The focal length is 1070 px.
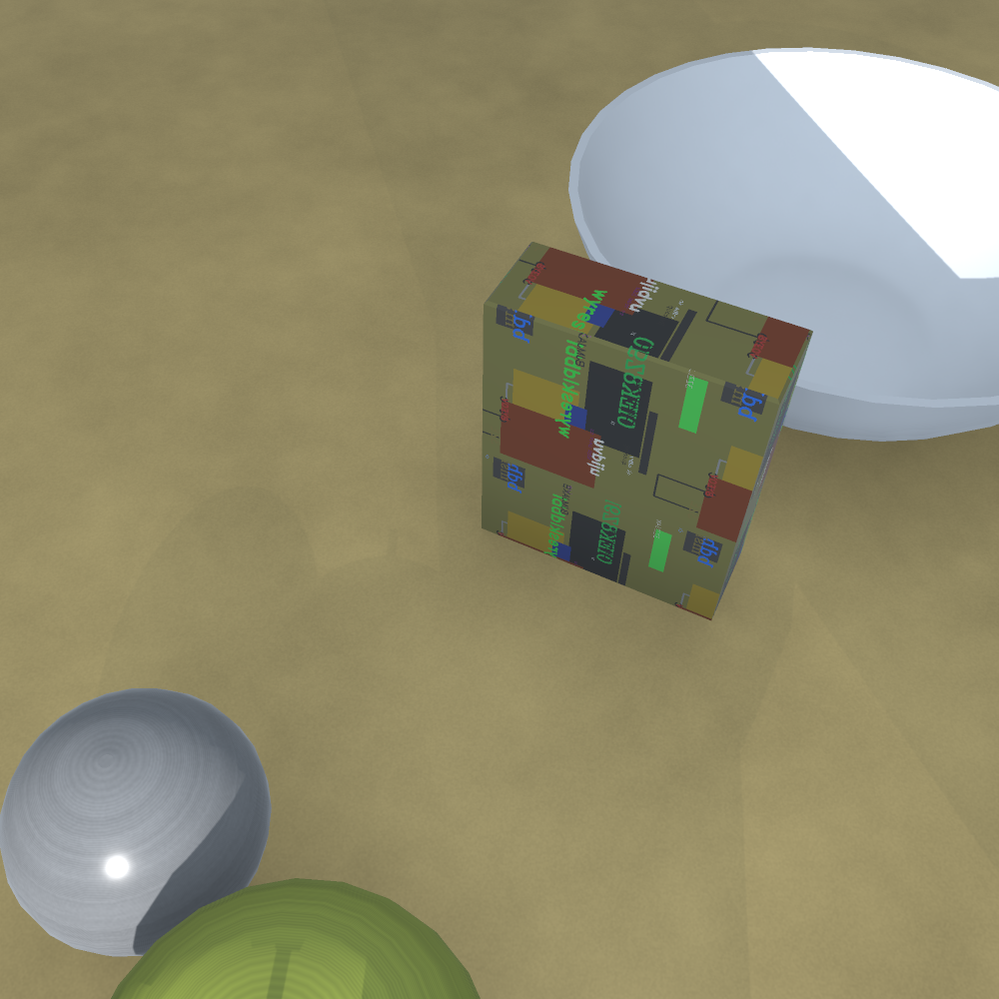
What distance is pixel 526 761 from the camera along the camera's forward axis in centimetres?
27.7

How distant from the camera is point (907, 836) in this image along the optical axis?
266mm

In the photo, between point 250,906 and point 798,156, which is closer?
point 250,906

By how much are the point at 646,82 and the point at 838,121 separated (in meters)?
0.08

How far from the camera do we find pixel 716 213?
406 millimetres

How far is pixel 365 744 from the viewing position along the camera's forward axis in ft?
0.92

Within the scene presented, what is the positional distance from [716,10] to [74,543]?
0.41 metres

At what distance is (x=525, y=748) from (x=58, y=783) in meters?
0.12

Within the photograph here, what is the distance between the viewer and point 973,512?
33.3 centimetres

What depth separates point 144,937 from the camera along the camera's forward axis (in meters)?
0.22

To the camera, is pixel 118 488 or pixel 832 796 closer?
pixel 832 796

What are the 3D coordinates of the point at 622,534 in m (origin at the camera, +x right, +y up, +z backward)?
(0.034, -0.010, -0.295)

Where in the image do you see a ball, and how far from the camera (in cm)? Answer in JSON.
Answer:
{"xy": [133, 818], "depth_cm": 21.0}

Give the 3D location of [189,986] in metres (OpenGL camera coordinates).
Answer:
(-0.052, -0.082, -0.178)

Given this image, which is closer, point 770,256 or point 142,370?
point 142,370

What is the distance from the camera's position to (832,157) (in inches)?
16.14

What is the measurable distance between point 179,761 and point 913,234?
12.85 inches

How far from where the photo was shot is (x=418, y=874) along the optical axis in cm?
25.8
